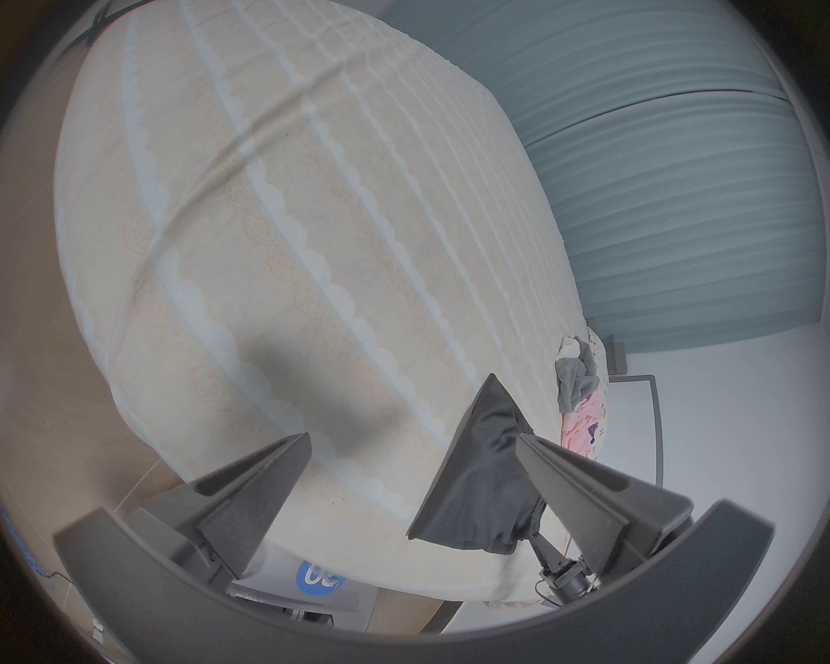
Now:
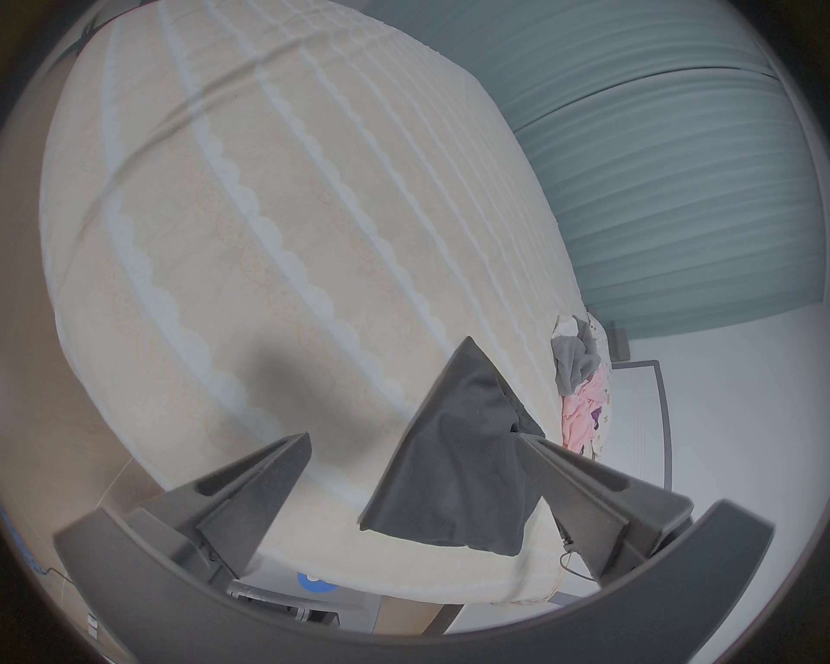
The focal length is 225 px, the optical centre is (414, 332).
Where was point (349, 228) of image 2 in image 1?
[406, 289]
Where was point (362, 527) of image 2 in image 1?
[410, 536]
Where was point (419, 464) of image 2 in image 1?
[456, 485]
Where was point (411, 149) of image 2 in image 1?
[448, 194]
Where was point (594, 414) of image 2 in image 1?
[591, 429]
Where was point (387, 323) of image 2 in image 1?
[436, 373]
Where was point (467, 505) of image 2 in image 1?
[486, 515]
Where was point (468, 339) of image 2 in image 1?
[492, 375]
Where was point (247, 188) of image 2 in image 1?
[317, 253]
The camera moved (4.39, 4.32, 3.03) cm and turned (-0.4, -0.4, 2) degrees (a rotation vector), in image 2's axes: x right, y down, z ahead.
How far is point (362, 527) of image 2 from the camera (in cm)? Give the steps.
Same point in image 1: (410, 536)
Lens distortion: too large to triangulate
Depth ≈ 12.7 cm
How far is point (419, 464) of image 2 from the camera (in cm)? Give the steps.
Same point in image 1: (456, 485)
Lens distortion: too large to triangulate
Depth ≈ 16.2 cm
